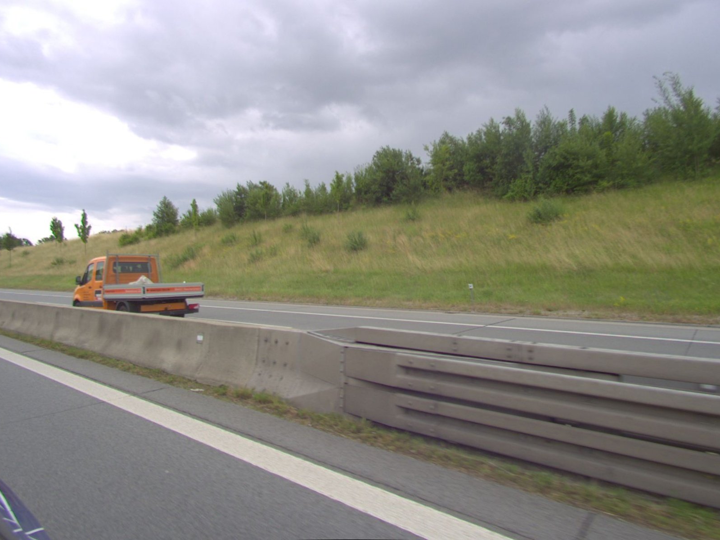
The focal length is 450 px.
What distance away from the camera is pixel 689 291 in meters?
16.0

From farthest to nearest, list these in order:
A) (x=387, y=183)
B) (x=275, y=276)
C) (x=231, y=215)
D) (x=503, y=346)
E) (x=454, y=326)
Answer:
1. (x=231, y=215)
2. (x=387, y=183)
3. (x=275, y=276)
4. (x=454, y=326)
5. (x=503, y=346)

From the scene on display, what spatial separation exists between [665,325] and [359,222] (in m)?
28.3

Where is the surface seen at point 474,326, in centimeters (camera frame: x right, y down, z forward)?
(342, 165, 1344)

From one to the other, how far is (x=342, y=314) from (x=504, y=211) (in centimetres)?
1641

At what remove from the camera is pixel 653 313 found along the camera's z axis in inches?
598

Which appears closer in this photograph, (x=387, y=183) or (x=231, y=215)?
(x=387, y=183)

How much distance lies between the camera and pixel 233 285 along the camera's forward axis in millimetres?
13848

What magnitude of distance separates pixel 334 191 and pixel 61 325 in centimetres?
3279

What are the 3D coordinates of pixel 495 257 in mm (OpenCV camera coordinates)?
(6970, -648, 23256)

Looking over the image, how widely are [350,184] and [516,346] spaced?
123ft

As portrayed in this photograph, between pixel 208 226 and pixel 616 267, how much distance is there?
52.1 metres

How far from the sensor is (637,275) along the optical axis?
17918 mm

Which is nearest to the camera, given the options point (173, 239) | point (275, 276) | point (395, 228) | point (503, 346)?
point (503, 346)

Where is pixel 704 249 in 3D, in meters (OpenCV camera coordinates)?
(13.78, -0.81, 18.12)

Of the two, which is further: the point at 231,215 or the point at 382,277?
the point at 231,215

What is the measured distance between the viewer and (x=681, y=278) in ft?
55.2

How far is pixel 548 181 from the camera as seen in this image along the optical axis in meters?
30.5

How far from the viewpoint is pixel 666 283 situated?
666 inches

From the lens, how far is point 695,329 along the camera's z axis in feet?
40.0

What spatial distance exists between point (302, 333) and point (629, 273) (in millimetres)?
13696

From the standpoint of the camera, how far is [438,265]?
24.4 meters

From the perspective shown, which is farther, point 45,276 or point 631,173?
point 45,276
